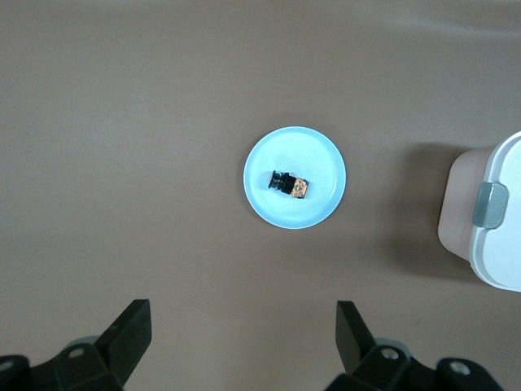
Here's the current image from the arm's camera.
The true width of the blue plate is 0.19 m.
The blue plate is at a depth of 0.58 m.
